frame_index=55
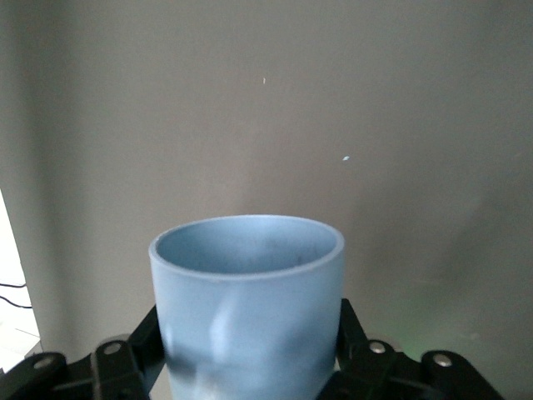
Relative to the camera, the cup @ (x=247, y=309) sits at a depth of 0.114 meters.
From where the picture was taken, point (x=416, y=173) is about 0.468 meters away.
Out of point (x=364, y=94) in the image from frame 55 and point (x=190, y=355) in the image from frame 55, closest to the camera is point (x=190, y=355) in the image from frame 55.
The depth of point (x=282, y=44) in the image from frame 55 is 0.424 meters.
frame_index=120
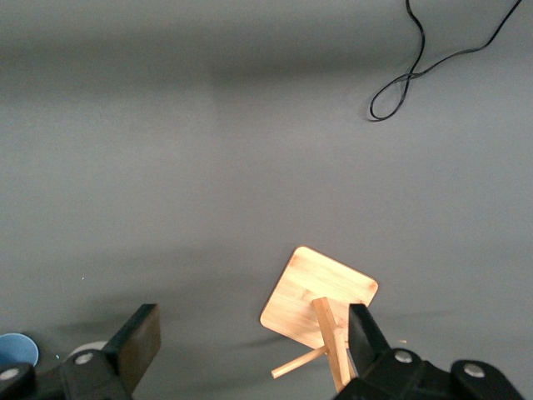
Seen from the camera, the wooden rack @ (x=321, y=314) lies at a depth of 0.526 meters.
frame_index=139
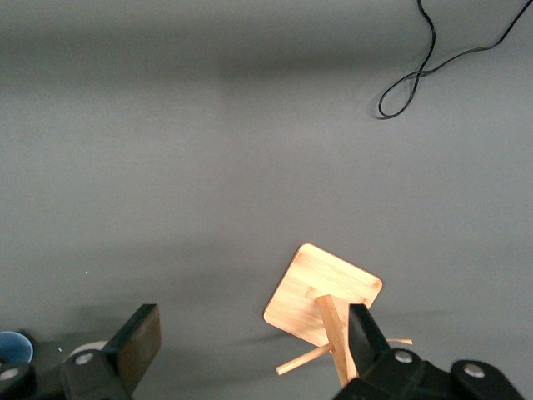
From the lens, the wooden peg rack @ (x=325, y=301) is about 0.548 meters away.
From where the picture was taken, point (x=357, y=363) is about 0.132 meters away.
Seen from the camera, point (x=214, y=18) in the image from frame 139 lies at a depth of 0.518 meters.
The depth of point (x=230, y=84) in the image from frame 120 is 0.537 meters.
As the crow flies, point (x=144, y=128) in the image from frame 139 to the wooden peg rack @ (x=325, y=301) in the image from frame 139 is 0.423 meters.
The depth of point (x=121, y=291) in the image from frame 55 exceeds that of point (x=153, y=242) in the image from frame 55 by 0.604 meters.
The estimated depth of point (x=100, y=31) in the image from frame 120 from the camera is 0.525 meters.
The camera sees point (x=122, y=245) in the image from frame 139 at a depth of 0.567 meters.
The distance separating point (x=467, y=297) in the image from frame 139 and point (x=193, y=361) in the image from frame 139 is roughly 0.521 meters.
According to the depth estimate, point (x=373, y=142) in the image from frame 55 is 0.460 meters from the camera.
